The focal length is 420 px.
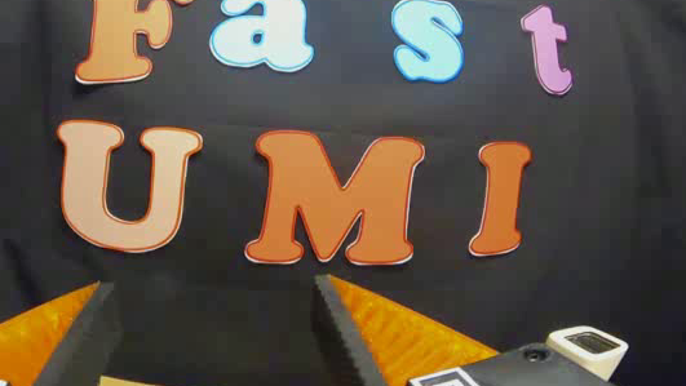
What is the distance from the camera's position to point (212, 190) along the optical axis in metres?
0.761

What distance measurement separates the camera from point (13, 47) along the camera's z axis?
64.9 centimetres

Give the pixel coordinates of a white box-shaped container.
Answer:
[591,350]

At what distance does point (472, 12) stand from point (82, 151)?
3.132 ft

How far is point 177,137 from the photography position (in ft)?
2.445

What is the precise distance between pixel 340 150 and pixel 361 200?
0.119 meters

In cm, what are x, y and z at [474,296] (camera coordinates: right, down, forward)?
(30.9, 27.1, 88.2)

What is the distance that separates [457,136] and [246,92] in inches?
18.01

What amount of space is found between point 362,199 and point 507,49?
0.532 meters

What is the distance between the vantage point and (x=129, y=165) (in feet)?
2.393

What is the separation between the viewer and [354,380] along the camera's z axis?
115mm

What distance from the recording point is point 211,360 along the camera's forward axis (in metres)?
0.780

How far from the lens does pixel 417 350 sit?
0.122 m

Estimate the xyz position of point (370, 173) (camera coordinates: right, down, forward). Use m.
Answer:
(0.054, -0.041, 0.815)

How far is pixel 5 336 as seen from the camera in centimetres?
9.9
